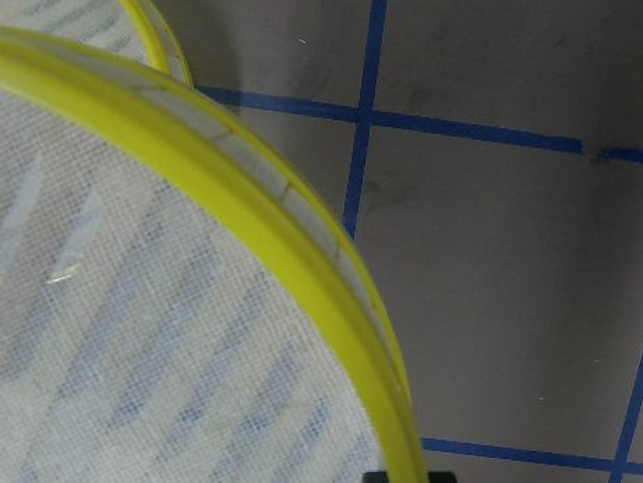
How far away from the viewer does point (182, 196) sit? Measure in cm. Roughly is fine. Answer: 13 cm or so.
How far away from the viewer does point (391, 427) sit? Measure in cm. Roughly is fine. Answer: 12 cm or so.
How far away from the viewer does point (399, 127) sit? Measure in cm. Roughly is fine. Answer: 44 cm or so.
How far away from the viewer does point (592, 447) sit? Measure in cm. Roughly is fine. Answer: 48 cm or so.
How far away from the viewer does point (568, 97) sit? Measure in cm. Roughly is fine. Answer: 43 cm or so.
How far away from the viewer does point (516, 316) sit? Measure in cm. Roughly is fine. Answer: 46 cm or so.
